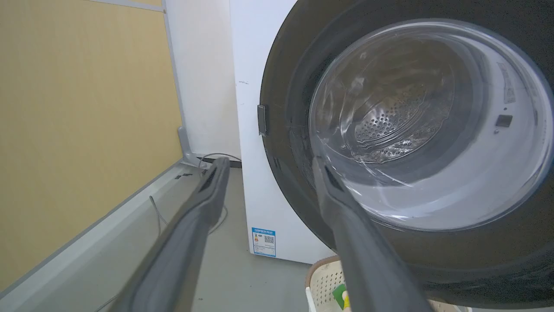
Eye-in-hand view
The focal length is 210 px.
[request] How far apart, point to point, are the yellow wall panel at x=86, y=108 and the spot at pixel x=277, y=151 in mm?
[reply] About 657 mm, straight-line.
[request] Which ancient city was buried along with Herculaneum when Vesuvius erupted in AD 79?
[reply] Pompeii
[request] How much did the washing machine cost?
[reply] Can't tell from the photo
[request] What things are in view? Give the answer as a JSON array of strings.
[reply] ["washing machine", "yellow panel", "white wall", "floor", "cable", "basket", "blue and white label", "gripper fingers"]
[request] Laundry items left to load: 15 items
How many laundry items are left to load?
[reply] 15 items
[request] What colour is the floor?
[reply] Grey
